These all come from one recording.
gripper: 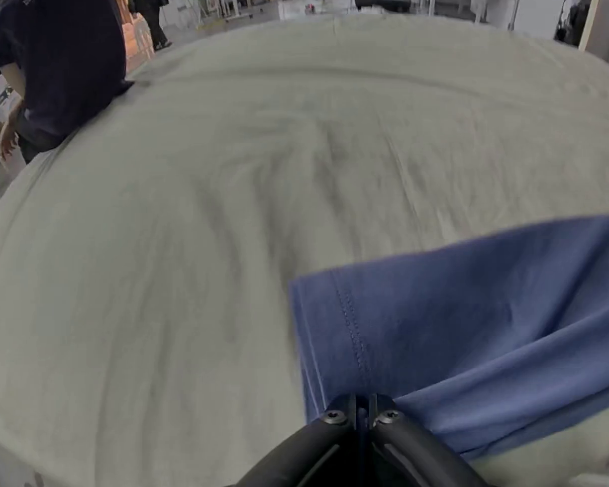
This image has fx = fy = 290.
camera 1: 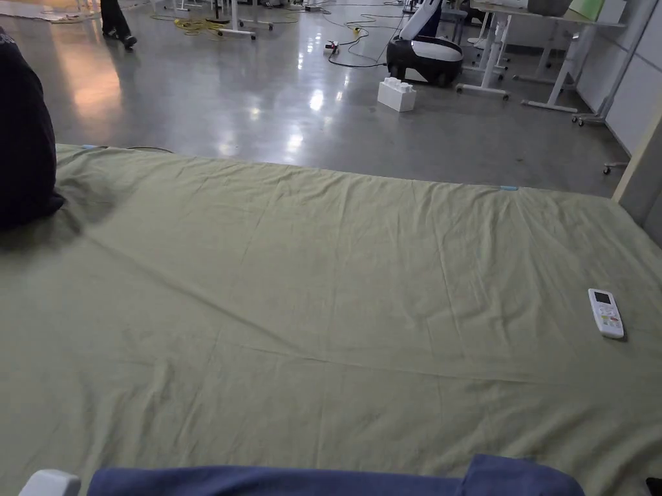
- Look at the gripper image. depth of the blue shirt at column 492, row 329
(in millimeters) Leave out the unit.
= 113
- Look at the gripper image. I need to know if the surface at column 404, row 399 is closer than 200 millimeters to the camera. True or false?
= true
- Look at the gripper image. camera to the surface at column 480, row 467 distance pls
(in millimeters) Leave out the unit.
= 88
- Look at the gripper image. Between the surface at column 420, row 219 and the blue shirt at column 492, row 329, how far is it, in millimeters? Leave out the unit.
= 88
